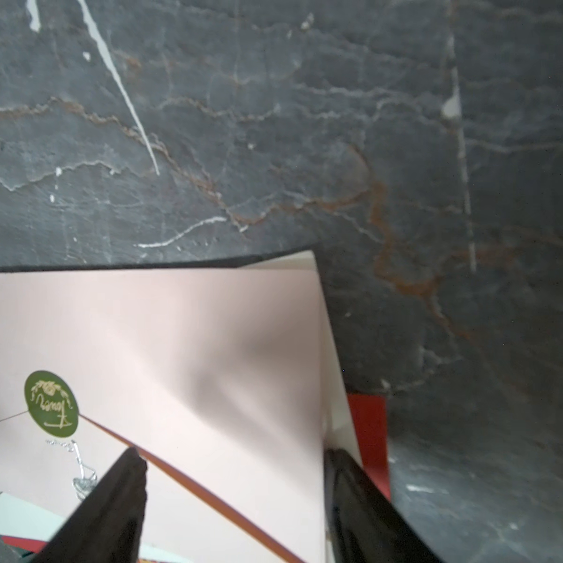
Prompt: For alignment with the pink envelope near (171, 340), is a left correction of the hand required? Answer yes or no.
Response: Yes

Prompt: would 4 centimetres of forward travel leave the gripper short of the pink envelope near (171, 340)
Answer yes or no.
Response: No

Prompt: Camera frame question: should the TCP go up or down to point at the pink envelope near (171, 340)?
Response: Up

